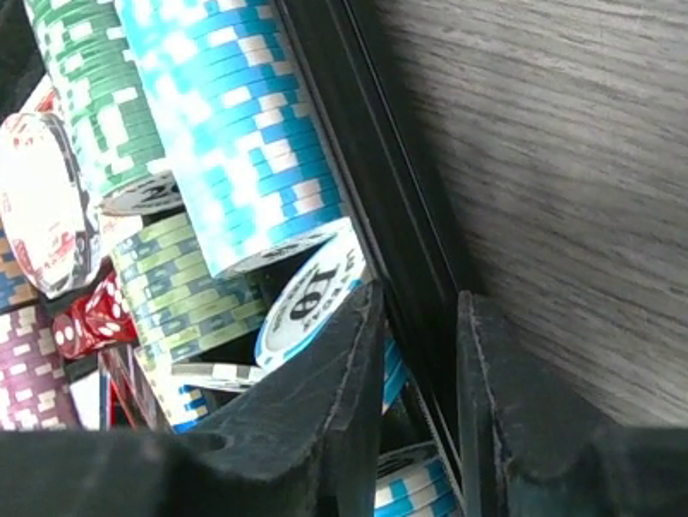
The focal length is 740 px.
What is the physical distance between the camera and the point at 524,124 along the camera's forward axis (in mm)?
153

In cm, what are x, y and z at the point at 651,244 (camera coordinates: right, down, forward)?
(6.0, -0.3, 13.8)

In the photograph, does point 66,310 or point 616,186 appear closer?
point 616,186

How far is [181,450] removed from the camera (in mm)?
37

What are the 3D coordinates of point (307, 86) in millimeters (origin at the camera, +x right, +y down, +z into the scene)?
(-7, -35, 152)

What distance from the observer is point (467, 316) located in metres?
0.12

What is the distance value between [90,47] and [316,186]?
7.9 cm

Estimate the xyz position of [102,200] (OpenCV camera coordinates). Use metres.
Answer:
(-0.061, -0.015, 0.198)

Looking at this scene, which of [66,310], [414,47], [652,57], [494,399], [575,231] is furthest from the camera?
[66,310]

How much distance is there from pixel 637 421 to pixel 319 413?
9.6 centimetres

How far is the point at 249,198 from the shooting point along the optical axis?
0.15 metres

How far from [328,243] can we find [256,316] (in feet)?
0.11

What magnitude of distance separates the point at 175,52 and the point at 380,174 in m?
0.05

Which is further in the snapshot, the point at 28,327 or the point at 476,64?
the point at 28,327

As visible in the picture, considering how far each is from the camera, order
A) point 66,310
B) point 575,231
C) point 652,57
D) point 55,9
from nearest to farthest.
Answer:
point 652,57
point 575,231
point 55,9
point 66,310

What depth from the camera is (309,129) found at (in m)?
0.16

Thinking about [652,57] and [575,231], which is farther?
[575,231]

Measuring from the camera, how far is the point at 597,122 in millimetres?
140

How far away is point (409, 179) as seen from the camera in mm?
156

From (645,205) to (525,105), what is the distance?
3.3 cm

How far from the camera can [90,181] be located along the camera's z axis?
7.82 inches

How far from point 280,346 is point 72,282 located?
125 millimetres

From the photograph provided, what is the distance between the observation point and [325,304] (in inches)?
6.33
